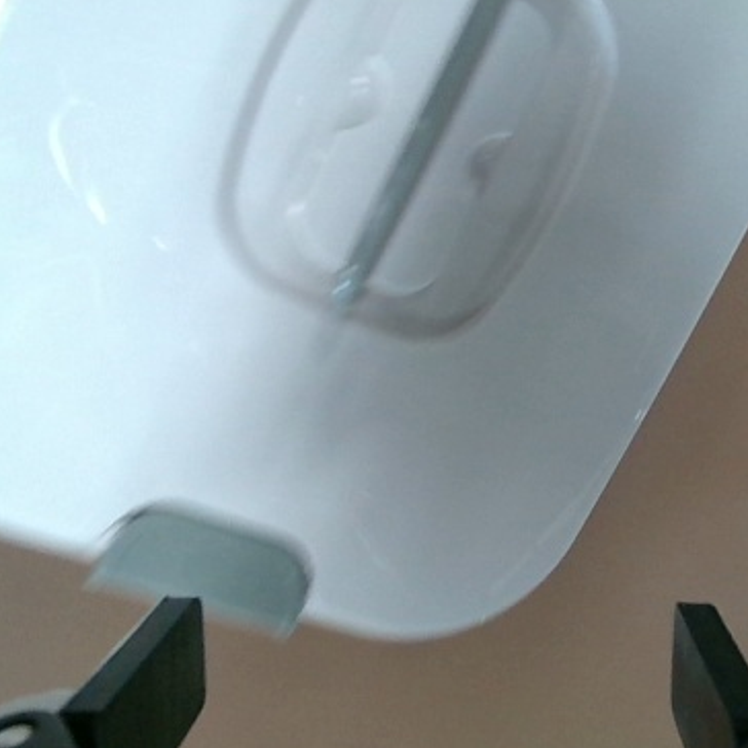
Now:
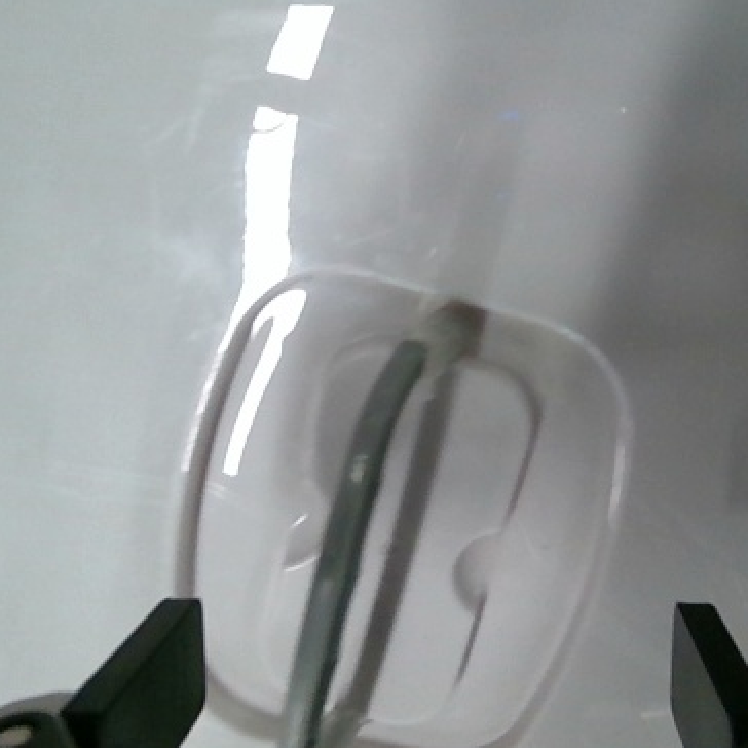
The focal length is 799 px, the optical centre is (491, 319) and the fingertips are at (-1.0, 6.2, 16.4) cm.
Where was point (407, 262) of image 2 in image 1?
out of view
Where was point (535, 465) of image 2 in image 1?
[545, 87]
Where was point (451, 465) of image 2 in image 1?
[487, 72]
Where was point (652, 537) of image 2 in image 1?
[609, 161]
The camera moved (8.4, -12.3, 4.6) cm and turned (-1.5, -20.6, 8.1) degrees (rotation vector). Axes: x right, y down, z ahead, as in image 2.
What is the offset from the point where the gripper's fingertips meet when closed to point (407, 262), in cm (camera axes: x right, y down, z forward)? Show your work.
Match in image 1: out of view, so can't triangulate
Depth ≈ 17.5 cm
Right of the camera = (x - centre x) × depth / focal length = (407 - 491) × 17.5 / 799 = -1.8 cm
Down from the camera = (y - centre y) × depth / focal length = (262 - 319) × 17.5 / 799 = -1.2 cm
Offset = (right, down, depth) - fingertips = (-1.8, -1.2, 17.5) - (-1.0, 6.2, 16.4) = (-0.8, -7.4, 1.1) cm
Between the fingers? no
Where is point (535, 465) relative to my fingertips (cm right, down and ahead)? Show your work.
Match in image 1: (545, 87)
Lens distortion: small
Corrected for the turn = (545, 87) rotated by (1.5, 20.6, -8.1) degrees = (815, 15)
Shift in y = 15 - 465 = -450 px
Pixels from centre = 15 - 319 = -304 px
Depth = (focal length × move down - pixels from centre × move ahead) / shift = (799 × (-12.3) - (-304) × 4.6) / (-450) = (-9827.7 - (-1398.4)) / (-450) = -8429.3 / (-450) = 18.7 cm
Right of the camera = (x - centre x) × depth / focal length = (535 - 491) × 18.7 / 799 = 1.0 cm
Down from the camera = (y - centre y) × depth / focal length = (465 - 319) × 18.7 / 799 = 3.4 cm
Offset = (right, down, depth) - fingertips = (1.0, 3.4, 18.7) - (-1.0, 6.2, 16.4) = (2.0, -2.8, 2.3) cm
Between the fingers? no
